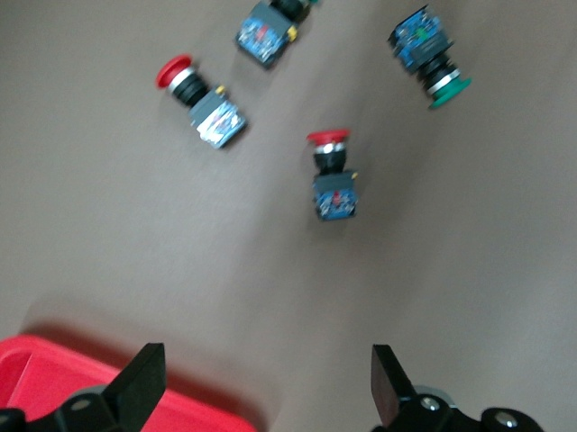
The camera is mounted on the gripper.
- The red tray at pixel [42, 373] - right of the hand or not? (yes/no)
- no
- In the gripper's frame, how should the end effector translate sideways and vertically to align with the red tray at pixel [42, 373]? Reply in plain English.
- Move the gripper 0.232 meters left and 0.102 meters down.
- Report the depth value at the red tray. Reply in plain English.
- Close to 0.337 meters.
